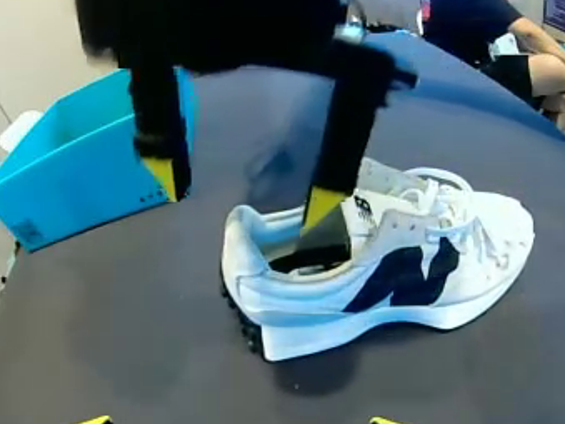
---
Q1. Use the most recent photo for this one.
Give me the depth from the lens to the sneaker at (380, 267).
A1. 23.2 cm

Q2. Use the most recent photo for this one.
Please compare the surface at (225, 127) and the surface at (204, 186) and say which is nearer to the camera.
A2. the surface at (204, 186)

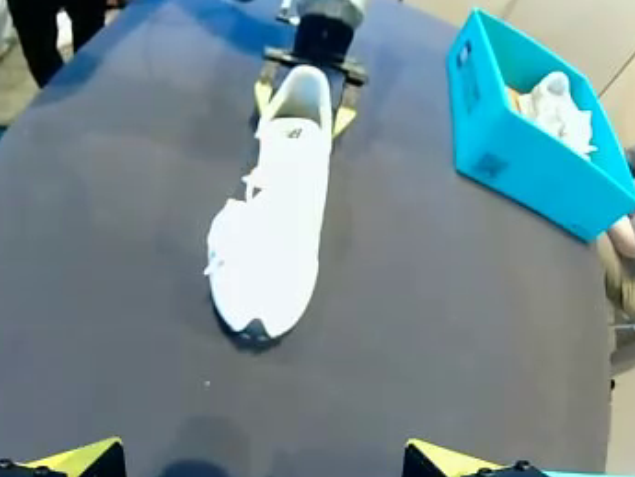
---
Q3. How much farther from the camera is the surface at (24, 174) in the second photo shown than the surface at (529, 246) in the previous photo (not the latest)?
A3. 12.8 cm

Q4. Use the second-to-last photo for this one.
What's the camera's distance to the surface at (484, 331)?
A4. 25.8 cm

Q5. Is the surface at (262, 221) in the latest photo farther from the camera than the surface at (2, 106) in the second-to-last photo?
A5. no

